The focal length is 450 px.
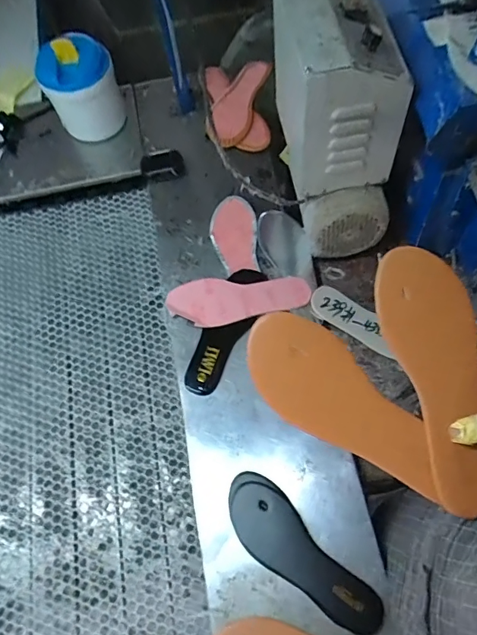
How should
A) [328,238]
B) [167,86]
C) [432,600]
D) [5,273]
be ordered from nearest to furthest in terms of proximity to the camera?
[432,600] < [328,238] < [5,273] < [167,86]

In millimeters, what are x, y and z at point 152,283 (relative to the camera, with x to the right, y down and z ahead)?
(-157, -60, 853)

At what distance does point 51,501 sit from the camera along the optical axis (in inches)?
27.23

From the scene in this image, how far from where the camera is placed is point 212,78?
0.978m

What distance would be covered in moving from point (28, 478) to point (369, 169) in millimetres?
709

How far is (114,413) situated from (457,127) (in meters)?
0.636

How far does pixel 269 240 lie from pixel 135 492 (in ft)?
1.711

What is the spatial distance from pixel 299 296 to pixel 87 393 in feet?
1.296

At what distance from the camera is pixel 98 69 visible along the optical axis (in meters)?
0.881

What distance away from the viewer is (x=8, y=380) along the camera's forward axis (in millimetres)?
790

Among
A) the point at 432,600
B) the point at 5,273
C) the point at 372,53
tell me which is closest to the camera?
the point at 432,600

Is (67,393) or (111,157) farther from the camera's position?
(111,157)

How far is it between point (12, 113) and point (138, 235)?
1.326 ft

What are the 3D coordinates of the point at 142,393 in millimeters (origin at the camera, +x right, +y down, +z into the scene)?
(-159, 128, 757)

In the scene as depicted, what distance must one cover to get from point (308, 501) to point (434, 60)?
23.66 inches

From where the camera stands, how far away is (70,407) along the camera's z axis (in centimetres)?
75.6

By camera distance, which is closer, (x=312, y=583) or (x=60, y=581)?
(x=312, y=583)

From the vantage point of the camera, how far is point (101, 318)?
0.833 meters

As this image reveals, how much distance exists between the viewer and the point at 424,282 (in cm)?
41.3

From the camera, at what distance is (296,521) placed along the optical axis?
0.616 meters

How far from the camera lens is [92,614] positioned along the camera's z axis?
2.011ft

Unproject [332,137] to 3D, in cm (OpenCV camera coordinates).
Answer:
(12.9, -24.1, 62.8)

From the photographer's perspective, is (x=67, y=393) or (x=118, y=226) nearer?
(x=67, y=393)
